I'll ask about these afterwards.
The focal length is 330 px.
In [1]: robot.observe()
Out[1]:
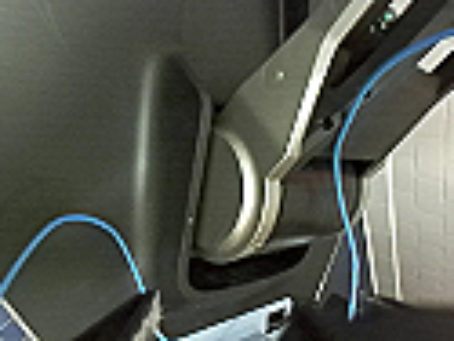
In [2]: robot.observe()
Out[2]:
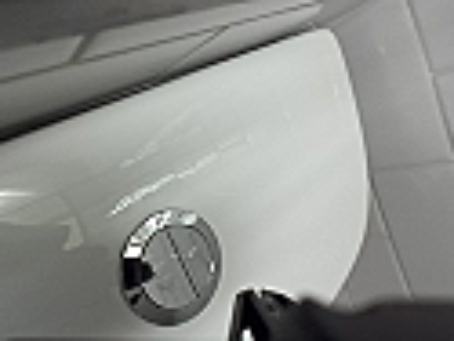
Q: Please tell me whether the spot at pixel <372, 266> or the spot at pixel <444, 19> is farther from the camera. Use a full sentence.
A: Of the pair the spot at pixel <372, 266> and the spot at pixel <444, 19>, the one farther out is the spot at pixel <372, 266>.
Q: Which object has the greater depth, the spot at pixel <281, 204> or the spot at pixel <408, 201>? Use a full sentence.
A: Checking the spot at pixel <281, 204> against the spot at pixel <408, 201>, the farther from the camera turns out to be the spot at pixel <408, 201>.
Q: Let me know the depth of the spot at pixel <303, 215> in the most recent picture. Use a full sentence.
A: Looking through the camera, the spot at pixel <303, 215> in the most recent picture is about 252 millimeters away.
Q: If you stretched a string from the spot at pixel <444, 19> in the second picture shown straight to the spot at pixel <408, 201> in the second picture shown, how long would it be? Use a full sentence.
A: The spot at pixel <444, 19> in the second picture shown and the spot at pixel <408, 201> in the second picture shown sit about 171 millimeters from each other.
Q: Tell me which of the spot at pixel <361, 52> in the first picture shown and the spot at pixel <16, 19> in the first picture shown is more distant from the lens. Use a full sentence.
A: Comparing how far the spot at pixel <361, 52> in the first picture shown and the spot at pixel <16, 19> in the first picture shown are from the camera, the farther is the spot at pixel <361, 52> in the first picture shown.
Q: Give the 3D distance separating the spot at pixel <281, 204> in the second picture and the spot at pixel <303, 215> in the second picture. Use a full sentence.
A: From the spot at pixel <281, 204> in the second picture to the spot at pixel <303, 215> in the second picture it is 23 millimeters.
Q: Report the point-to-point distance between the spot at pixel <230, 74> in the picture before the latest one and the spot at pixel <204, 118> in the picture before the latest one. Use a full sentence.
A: The spot at pixel <230, 74> in the picture before the latest one and the spot at pixel <204, 118> in the picture before the latest one sit about 133 millimeters from each other.
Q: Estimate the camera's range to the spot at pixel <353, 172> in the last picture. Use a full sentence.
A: Measured from the camera, the spot at pixel <353, 172> in the last picture is 302 millimeters away.
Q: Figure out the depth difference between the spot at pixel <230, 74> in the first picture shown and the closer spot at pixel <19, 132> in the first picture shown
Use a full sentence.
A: The depth offset of the spot at pixel <230, 74> in the first picture shown relative to the spot at pixel <19, 132> in the first picture shown is 169 millimeters.
